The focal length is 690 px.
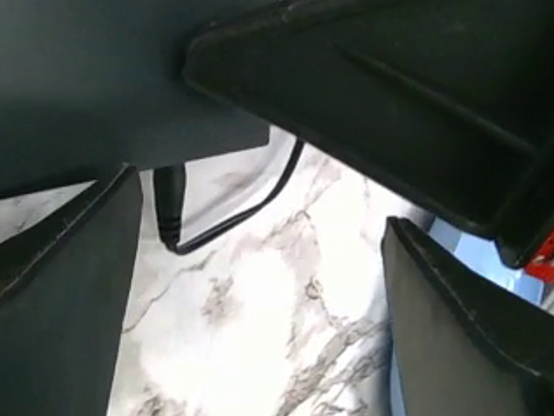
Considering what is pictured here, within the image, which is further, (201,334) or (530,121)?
(201,334)

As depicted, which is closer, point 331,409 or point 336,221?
point 336,221

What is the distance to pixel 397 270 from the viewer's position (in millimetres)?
128

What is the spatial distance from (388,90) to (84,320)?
84 millimetres

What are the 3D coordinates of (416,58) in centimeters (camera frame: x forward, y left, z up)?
(14.9, -3.1, 3.3)

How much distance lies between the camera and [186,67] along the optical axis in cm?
15.6

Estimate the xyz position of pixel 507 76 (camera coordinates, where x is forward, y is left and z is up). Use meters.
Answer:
(0.149, -0.051, 0.029)

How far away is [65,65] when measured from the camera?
0.137m

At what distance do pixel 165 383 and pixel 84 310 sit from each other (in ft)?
0.404

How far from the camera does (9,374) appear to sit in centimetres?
8.3

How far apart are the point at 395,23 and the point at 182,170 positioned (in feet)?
0.233

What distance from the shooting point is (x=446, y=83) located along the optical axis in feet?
0.494

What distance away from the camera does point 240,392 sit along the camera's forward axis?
26.3cm

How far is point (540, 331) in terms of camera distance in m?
0.085

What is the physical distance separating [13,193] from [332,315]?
0.640 feet

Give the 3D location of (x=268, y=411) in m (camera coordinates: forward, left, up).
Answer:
(0.282, 0.003, -0.081)

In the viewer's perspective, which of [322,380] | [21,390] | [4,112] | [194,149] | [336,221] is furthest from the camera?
[322,380]

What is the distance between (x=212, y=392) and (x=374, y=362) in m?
0.129

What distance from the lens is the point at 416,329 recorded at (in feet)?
0.362

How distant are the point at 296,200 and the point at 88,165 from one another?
0.410 ft

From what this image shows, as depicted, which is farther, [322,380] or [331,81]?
[322,380]

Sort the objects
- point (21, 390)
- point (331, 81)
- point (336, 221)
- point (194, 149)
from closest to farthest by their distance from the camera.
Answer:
point (21, 390), point (331, 81), point (194, 149), point (336, 221)

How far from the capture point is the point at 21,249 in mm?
111
